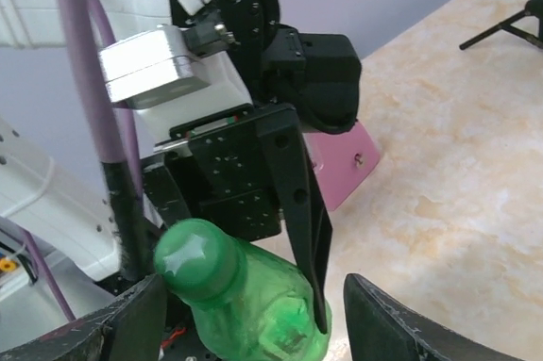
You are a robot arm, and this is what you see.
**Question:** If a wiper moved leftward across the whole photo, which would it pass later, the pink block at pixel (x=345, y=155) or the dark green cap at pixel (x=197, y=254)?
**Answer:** the dark green cap

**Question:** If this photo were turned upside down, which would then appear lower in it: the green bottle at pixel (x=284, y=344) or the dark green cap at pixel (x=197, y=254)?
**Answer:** the dark green cap

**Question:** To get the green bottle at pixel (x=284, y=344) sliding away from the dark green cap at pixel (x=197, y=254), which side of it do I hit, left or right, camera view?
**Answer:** left

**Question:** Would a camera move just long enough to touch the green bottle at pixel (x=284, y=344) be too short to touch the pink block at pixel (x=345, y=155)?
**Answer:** yes

